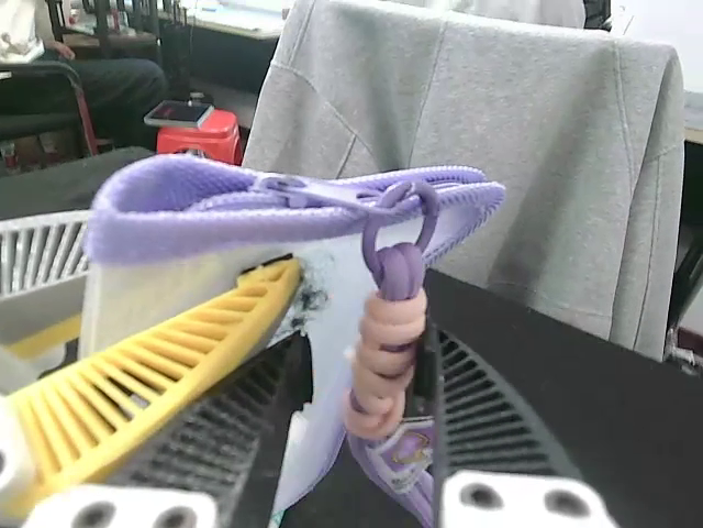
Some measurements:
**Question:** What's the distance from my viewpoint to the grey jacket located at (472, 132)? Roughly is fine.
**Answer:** 59 centimeters

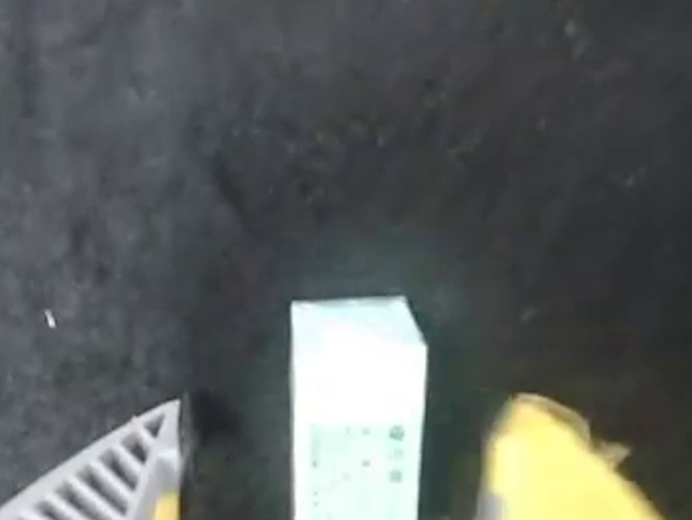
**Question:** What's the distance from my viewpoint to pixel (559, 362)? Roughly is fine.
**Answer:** 16 centimeters

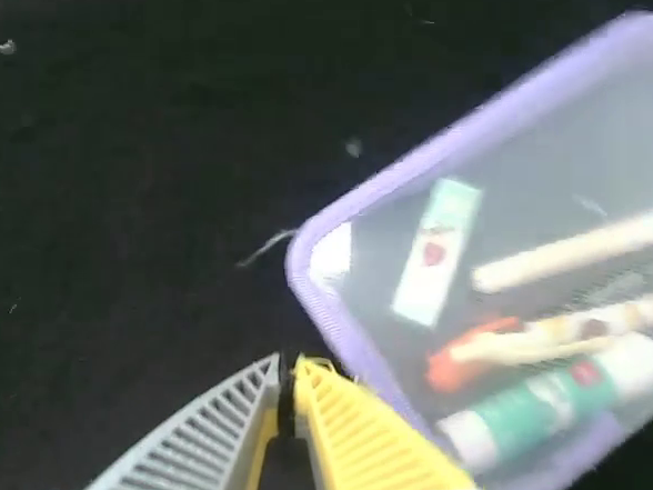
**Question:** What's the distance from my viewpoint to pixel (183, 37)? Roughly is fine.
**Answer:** 23 centimeters

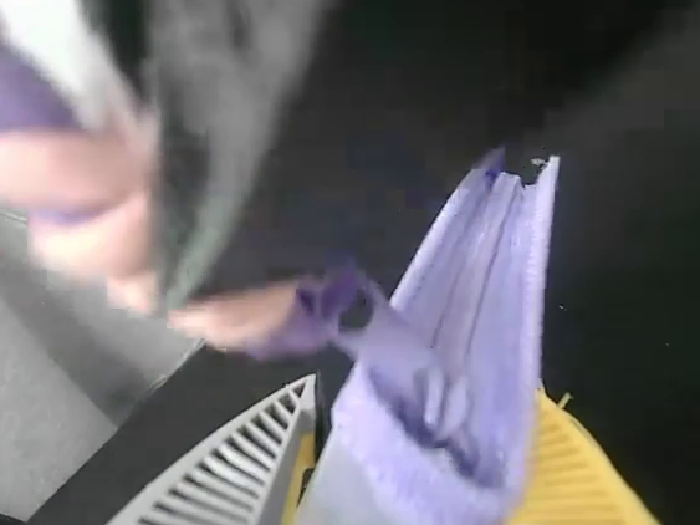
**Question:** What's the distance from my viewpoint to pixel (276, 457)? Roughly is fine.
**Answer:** 9 centimeters

